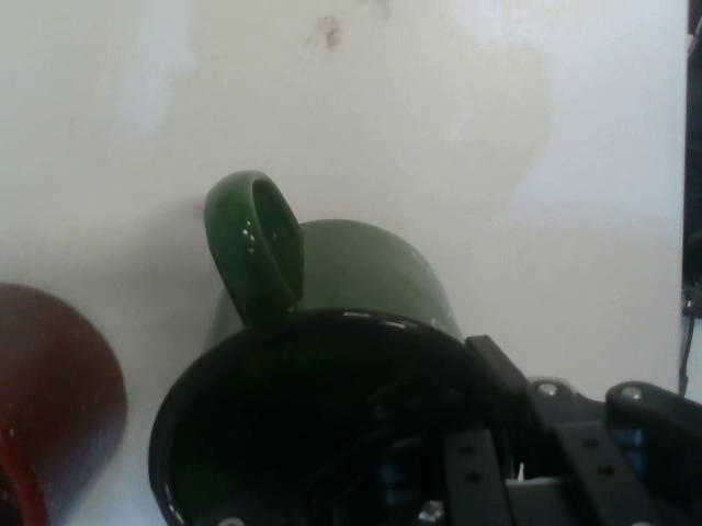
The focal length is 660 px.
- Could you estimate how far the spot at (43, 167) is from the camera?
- Roughly 23.0 centimeters
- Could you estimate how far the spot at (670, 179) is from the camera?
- Roughly 24.4 centimeters
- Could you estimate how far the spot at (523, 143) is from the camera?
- Roughly 23.8 centimeters
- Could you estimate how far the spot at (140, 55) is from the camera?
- Roughly 22.5 centimeters
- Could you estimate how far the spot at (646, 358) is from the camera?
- Roughly 25.8 centimeters
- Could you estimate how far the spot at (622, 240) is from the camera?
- Roughly 24.8 centimeters
